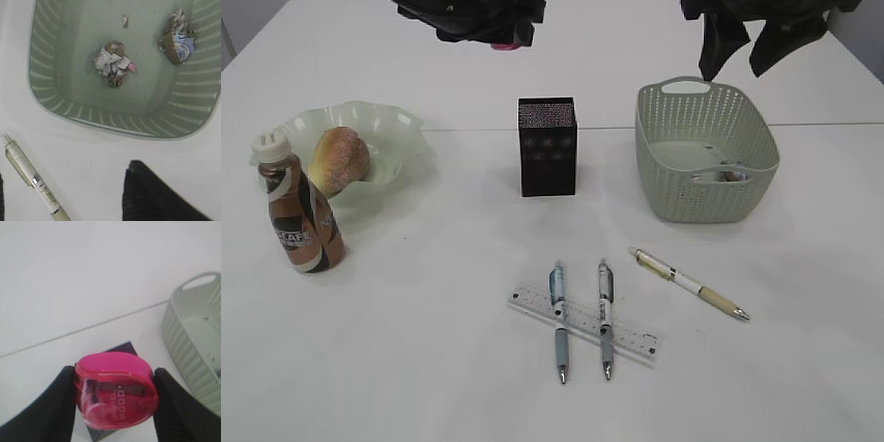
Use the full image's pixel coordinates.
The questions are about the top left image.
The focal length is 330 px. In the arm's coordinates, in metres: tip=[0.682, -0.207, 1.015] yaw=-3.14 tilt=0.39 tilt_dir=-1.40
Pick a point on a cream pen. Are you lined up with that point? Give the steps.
Cream pen: at (43, 196)
Where the gripper would land: (71, 118)
Offset right in the picture ≈ -0.028 m
Offset up in the picture ≈ -0.079 m
Picture right, in the arm's axes = (cos(yaw), sin(yaw)) = (cos(-3.14), sin(-3.14)) = (-1.000, -0.002)
Picture up, in the arm's axes = (-sin(yaw), cos(yaw)) = (0.002, -1.000)
Move = offset right × picture right + offset up × picture up = -0.028 × (-1.000, -0.002) + (-0.079) × (0.002, -1.000) = (0.028, 0.079) m
Goal = tip + move = (0.682, -0.207) + (0.028, 0.079) = (0.710, -0.128) m
Distance to move = √(0.028² + 0.079²) = 0.084 m
Lined up (within 0.02 m)? 0.084 ≥ 0.02, so no
